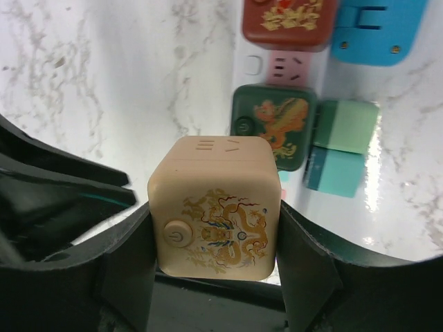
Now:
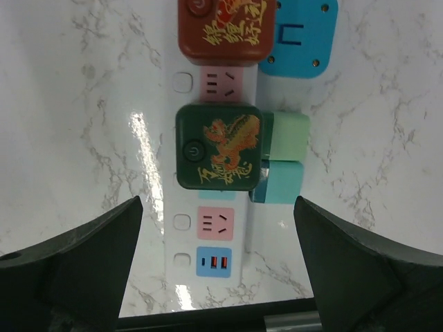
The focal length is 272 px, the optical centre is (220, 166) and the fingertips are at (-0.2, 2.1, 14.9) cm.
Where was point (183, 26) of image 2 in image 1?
[245, 13]
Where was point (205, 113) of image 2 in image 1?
[257, 94]
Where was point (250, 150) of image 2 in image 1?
[295, 132]
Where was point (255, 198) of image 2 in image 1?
[308, 184]
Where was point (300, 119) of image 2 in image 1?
[365, 109]
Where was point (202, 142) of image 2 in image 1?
[252, 120]
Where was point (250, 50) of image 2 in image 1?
[306, 35]
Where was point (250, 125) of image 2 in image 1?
[298, 108]
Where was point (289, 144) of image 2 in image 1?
[352, 134]
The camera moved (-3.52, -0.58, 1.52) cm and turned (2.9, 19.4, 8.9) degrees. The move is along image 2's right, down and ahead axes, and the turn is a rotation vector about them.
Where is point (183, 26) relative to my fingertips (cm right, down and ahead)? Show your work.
In image 1: (245, 13)
Lens distortion: small
Corrected for the turn = (245, 13) rotated by (-2.9, -19.4, -8.9) degrees = (129, 30)
Parallax in x = 129 - 183 = -54 px
Pixels from centre = 129 - 220 = -91 px
Depth = (focal length * move right - pixels from centre * move ahead) / parallax = (272 * (-3.52) - (-91) * 1.52) / (-54) = (-957.44 - (-138.32)) / (-54) = -819.12 / (-54) = 15.2 cm
Right of the camera = (x - centre x) * depth / focal length = (183 - 220) * 15.2 / 272 = -2.1 cm
Down from the camera = (y - centre y) * depth / focal length = (26 - 166) * 15.2 / 272 = -7.8 cm
From the fingertips = (right, down, depth) - fingertips = (-2.1, -7.8, 15.2) - (-0.2, 2.1, 14.9) = (-1.9, -9.9, 0.3) cm
Between the fingers? no
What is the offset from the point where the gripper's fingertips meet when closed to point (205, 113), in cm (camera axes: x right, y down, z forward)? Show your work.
In image 1: (257, 94)
Lens distortion: small
Corrected for the turn = (257, 94) rotated by (-2.9, -19.4, -8.9) degrees = (154, 110)
Parallax in x = 154 - 205 = -51 px
Pixels from centre = 154 - 220 = -66 px
Depth = (focal length * move right - pixels from centre * move ahead) / parallax = (272 * (-3.52) - (-66) * 1.52) / (-51) = (-957.44 - (-100.32)) / (-51) = -857.12 / (-51) = 16.8 cm
Right of the camera = (x - centre x) * depth / focal length = (205 - 220) * 16.8 / 272 = -0.9 cm
Down from the camera = (y - centre y) * depth / focal length = (113 - 166) * 16.8 / 272 = -3.3 cm
From the fingertips = (right, down, depth) - fingertips = (-0.9, -3.3, 16.8) - (-0.2, 2.1, 14.9) = (-0.7, -5.4, 1.9) cm
Between the fingers? no
